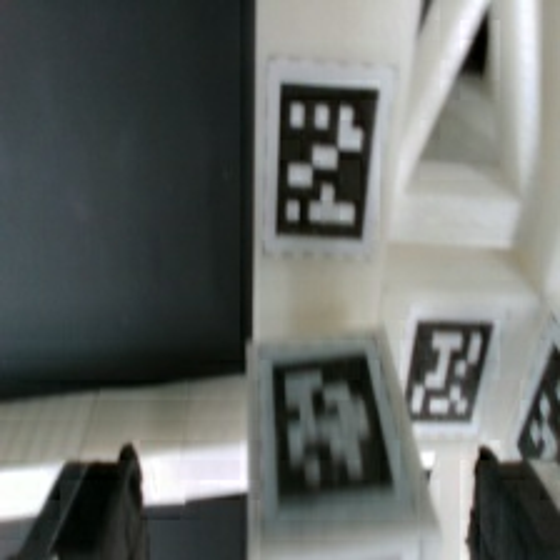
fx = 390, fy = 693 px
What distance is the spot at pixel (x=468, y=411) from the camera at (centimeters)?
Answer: Around 10.9 cm
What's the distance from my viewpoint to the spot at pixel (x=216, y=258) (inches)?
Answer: Around 8.2 in
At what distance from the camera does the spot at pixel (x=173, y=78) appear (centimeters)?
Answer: Around 17.8 cm
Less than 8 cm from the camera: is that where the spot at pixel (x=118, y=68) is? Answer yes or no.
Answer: No
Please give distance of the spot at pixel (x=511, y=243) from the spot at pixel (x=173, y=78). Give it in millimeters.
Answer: Around 140 mm
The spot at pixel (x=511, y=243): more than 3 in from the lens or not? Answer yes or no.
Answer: Yes
